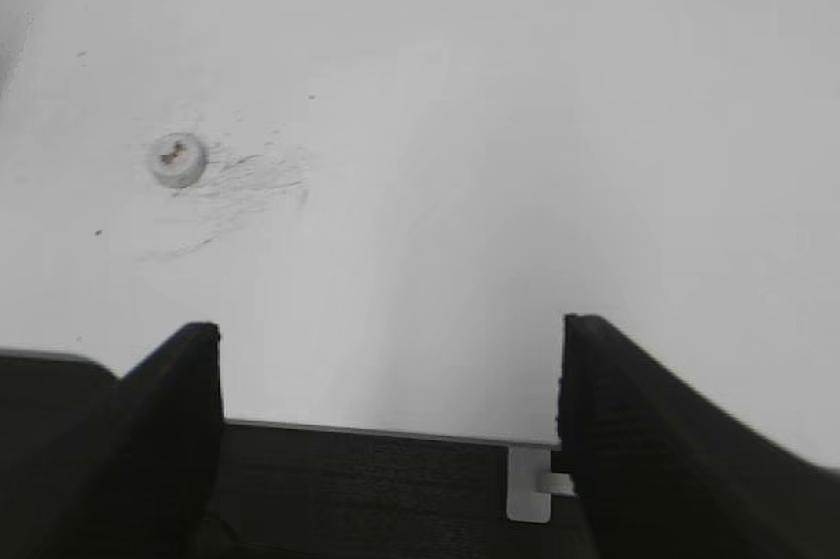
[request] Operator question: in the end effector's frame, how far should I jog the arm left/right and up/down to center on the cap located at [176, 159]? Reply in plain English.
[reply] To line the gripper up with the cap located at [176, 159] in its own frame, it should move 11.3 centimetres left and 4.5 centimetres down.
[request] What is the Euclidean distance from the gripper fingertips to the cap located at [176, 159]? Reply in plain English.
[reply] The distance separating the cap located at [176, 159] from the fingertips is 28.1 centimetres.
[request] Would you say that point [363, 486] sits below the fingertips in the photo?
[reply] Yes.
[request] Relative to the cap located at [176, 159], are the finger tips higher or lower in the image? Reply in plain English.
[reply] In the image, the finger tips appear lower than the cap located at [176, 159].
